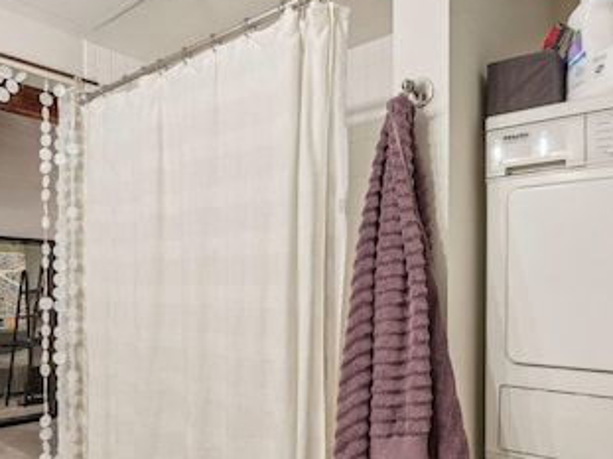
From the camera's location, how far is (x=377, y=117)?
6.75ft

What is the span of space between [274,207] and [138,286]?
0.66 m

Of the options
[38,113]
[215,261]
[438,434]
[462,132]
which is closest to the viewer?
[438,434]

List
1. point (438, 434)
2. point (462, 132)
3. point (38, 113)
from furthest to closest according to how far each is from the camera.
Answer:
point (38, 113) → point (462, 132) → point (438, 434)

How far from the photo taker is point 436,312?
112 cm

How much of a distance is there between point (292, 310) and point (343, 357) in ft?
0.77

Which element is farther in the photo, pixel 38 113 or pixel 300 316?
pixel 38 113

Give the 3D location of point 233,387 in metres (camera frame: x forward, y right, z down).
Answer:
(1.45, -0.21, 0.46)

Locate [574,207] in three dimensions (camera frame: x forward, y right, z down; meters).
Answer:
(1.20, 0.58, -0.04)

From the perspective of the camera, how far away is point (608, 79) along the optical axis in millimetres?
1268

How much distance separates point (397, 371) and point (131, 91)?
1.38 meters

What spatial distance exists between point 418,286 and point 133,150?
121 centimetres

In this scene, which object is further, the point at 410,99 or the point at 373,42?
the point at 373,42

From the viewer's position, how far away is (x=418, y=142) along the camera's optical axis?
4.19 ft

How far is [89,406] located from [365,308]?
1.33m

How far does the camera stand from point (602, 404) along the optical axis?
1.12m

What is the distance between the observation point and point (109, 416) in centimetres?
182

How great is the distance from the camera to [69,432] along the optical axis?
1.99m

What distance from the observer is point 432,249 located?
1228 millimetres

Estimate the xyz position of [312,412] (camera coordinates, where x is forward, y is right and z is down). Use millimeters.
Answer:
(1287, 13, 470)

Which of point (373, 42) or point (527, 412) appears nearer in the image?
point (527, 412)

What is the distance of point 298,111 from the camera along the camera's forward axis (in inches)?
55.6

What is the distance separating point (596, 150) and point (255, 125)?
83 cm
